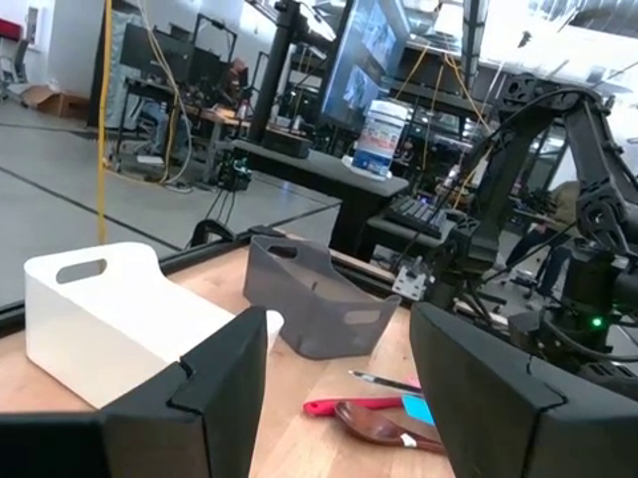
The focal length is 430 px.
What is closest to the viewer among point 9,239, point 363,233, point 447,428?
point 447,428

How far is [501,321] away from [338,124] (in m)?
0.721

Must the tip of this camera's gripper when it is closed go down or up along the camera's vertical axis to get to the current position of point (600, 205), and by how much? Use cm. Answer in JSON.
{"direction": "up", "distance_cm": 6.0}

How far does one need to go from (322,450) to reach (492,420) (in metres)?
0.325

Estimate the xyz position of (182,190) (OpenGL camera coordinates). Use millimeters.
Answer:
(-1485, 526, -4602)

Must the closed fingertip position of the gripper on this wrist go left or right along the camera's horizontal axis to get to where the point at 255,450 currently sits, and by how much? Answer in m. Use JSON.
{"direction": "left", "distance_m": 0.054}

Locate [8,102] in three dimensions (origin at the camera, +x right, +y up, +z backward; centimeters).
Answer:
(-414.1, 181.8, -548.1)

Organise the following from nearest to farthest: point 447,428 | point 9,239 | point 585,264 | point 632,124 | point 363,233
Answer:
point 447,428 < point 585,264 < point 363,233 < point 9,239 < point 632,124

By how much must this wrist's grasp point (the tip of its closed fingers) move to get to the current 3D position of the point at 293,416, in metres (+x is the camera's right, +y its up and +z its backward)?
(-0.028, -0.141, -0.279)

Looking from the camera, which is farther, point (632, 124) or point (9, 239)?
point (632, 124)

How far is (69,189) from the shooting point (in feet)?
11.179

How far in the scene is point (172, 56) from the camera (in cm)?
430.1

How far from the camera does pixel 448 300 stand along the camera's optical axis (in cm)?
75.6

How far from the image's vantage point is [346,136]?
54.87 inches

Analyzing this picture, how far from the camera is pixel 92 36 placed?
531.6 centimetres

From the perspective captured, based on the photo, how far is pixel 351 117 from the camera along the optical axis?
1338 mm

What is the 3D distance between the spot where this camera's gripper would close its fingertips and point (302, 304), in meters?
0.381

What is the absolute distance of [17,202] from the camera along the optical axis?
2.911 metres

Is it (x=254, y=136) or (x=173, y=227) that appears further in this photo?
(x=173, y=227)

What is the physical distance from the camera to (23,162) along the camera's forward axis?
369.7 cm

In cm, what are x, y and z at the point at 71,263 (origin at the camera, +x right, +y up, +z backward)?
(-22.5, -2.2, -37.6)

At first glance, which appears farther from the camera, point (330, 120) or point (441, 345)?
point (330, 120)

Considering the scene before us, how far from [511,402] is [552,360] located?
556 millimetres

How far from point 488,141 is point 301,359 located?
486mm

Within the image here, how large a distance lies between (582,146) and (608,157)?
0.107ft

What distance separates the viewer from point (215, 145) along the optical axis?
15.885ft

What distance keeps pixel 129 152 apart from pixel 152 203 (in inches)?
49.10
